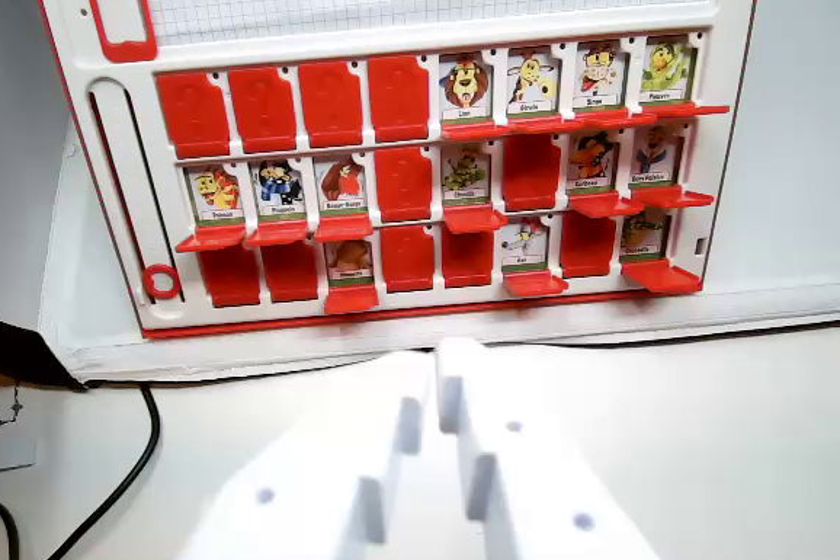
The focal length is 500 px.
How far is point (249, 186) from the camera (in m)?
0.254
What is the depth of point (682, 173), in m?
0.259
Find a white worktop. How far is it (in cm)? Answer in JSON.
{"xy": [725, 409], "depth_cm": 27.7}
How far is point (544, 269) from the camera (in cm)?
27.9
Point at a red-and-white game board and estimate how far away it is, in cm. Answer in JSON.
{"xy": [404, 149], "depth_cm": 24.6}
